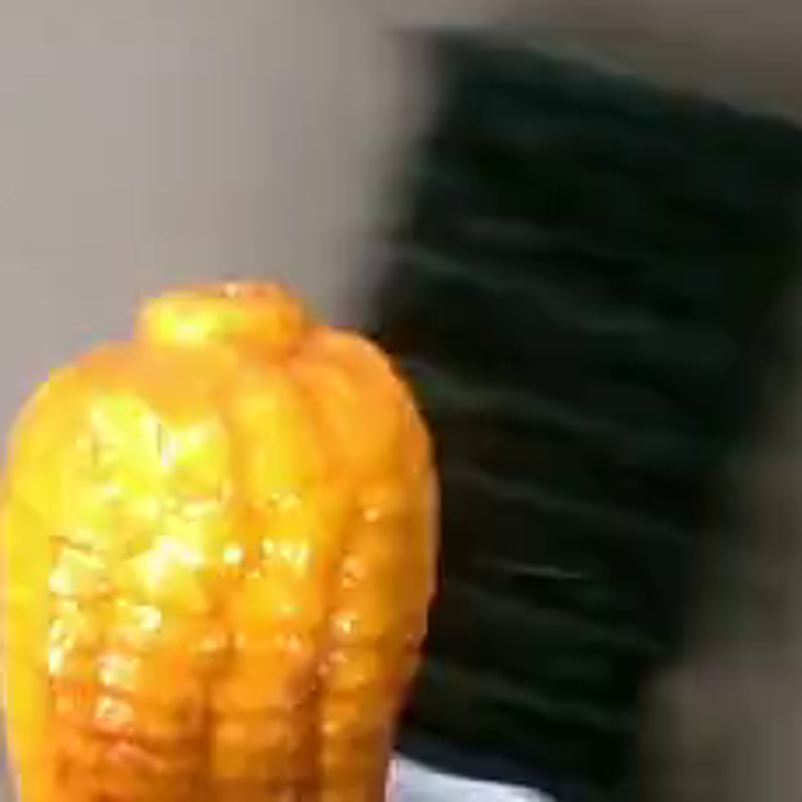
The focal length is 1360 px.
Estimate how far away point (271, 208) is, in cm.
42.6
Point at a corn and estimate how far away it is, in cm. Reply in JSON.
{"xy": [218, 478], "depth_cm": 11.7}
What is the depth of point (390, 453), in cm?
12.5
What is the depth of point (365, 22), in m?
0.410
